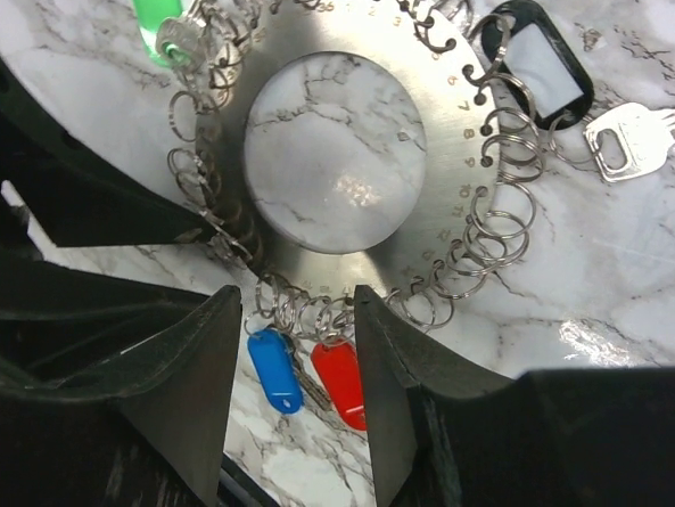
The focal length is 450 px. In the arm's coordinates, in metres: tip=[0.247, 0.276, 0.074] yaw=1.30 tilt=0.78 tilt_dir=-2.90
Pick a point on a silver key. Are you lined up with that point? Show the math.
Silver key: at (643, 130)
Going straight down, the gripper lands at: (356, 254)
Error right in the picture ≈ 0.101 m
Error up in the picture ≈ 0.053 m
Picture right, in the arm's axes = (cos(yaw), sin(yaw)) = (cos(1.30), sin(1.30)) = (0.267, 0.964)
Picture up, in the arm's axes = (-sin(yaw), cos(yaw)) = (-0.964, 0.267)
Move = error right × picture right + error up × picture up = 0.101 × (0.267, 0.964) + 0.053 × (-0.964, 0.267) = (-0.024, 0.112) m
Goal = tip + move = (0.247, 0.276) + (-0.024, 0.112) = (0.223, 0.388) m
Length of the move = √((-0.024)² + 0.112²) = 0.115 m
Lined up (within 0.02 m)? 0.115 ≥ 0.02, so no
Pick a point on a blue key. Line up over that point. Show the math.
Blue key: at (266, 344)
Going straight down, the gripper lands at: (356, 254)
Error right in the picture ≈ -0.048 m
Error up in the picture ≈ -0.053 m
Picture right, in the arm's axes = (cos(yaw), sin(yaw)) = (cos(1.30), sin(1.30)) = (0.267, 0.964)
Picture up, in the arm's axes = (-sin(yaw), cos(yaw)) = (-0.964, 0.267)
Move = error right × picture right + error up × picture up = -0.048 × (0.267, 0.964) + (-0.053) × (-0.964, 0.267) = (0.038, -0.060) m
Goal = tip + move = (0.247, 0.276) + (0.038, -0.060) = (0.285, 0.216) m
Length of the move = √(0.038² + (-0.060)²) = 0.071 m
Already lined up (within 0.02 m)? 0.071 ≥ 0.02, so no
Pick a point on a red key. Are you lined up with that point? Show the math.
Red key: at (337, 364)
Going straight down, the gripper lands at: (356, 254)
Error right in the picture ≈ -0.009 m
Error up in the picture ≈ -0.055 m
Picture right, in the arm's axes = (cos(yaw), sin(yaw)) = (cos(1.30), sin(1.30)) = (0.267, 0.964)
Picture up, in the arm's axes = (-sin(yaw), cos(yaw)) = (-0.964, 0.267)
Move = error right × picture right + error up × picture up = -0.009 × (0.267, 0.964) + (-0.055) × (-0.964, 0.267) = (0.051, -0.023) m
Goal = tip + move = (0.247, 0.276) + (0.051, -0.023) = (0.298, 0.253) m
Length of the move = √(0.051² + (-0.023)²) = 0.056 m
Lined up (within 0.02 m)? 0.056 ≥ 0.02, so no
